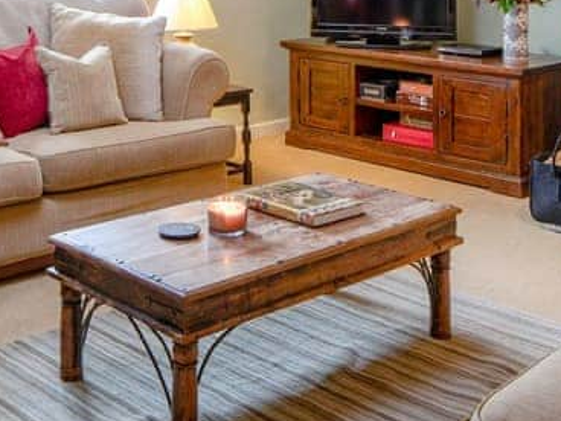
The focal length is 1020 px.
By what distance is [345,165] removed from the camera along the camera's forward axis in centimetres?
568

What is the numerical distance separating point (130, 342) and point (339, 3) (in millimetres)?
3290

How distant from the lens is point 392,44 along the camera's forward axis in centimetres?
577

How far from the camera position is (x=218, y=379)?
2973mm

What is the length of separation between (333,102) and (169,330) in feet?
11.8

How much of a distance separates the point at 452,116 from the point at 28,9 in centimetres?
221

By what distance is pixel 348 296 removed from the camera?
3.65 m

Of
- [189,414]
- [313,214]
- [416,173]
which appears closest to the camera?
[189,414]

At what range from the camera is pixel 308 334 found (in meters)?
3.31

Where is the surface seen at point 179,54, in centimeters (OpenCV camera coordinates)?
(-46, -71, 458)

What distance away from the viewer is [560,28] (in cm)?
556

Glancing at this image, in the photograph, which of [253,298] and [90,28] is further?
[90,28]

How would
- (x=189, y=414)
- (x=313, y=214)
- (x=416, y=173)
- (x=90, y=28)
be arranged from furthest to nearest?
(x=416, y=173) > (x=90, y=28) > (x=313, y=214) > (x=189, y=414)

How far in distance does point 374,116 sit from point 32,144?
252 centimetres

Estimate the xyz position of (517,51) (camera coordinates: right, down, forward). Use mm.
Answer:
(1194, -809, 5234)

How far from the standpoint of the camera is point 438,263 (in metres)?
3.24

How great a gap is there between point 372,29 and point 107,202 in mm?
2465

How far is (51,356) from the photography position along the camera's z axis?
3.09m

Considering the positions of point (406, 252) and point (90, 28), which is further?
point (90, 28)

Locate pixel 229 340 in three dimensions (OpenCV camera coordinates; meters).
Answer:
(-0.16, 0.41, 3.25)

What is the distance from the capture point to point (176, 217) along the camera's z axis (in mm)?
3016

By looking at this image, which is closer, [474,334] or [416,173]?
[474,334]

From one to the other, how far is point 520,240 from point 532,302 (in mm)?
737
